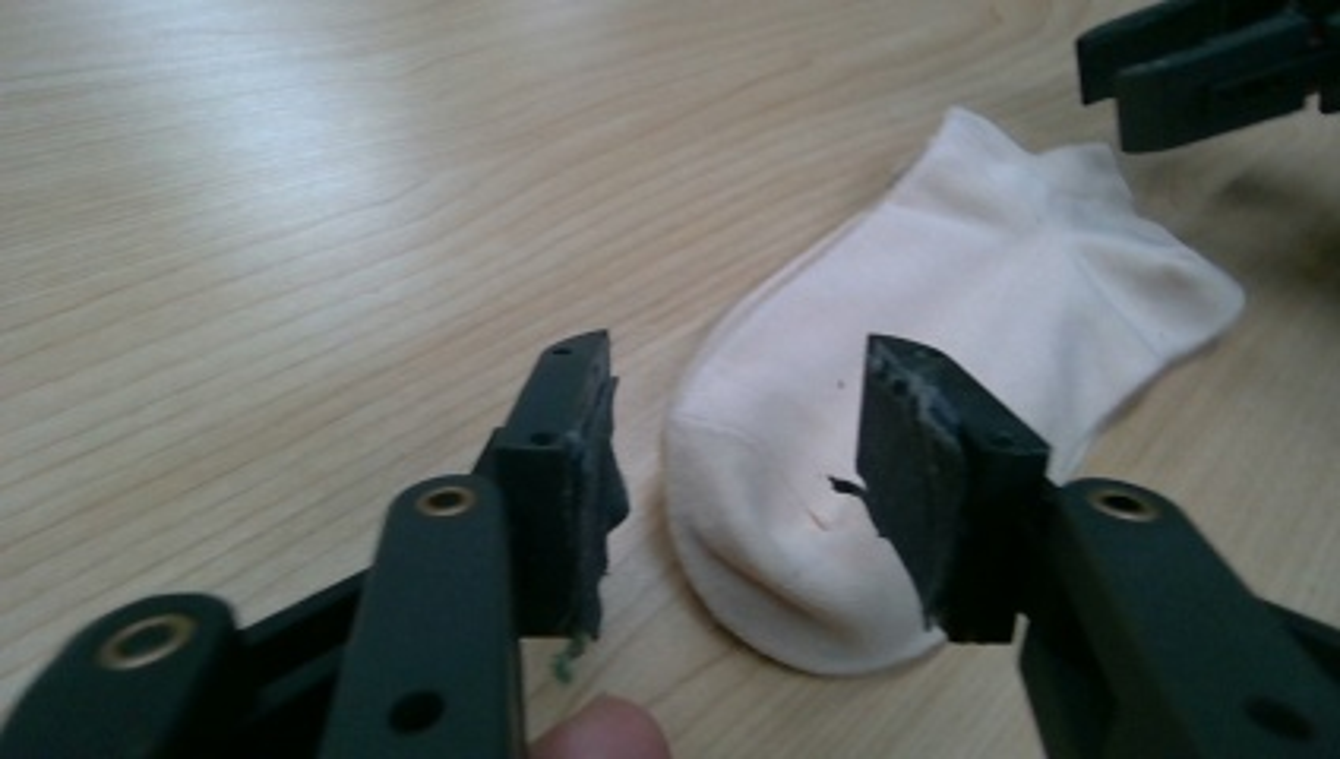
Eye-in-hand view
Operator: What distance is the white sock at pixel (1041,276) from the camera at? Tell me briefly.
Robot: The z-distance from the camera to the white sock at pixel (1041,276) is 17.8 centimetres.
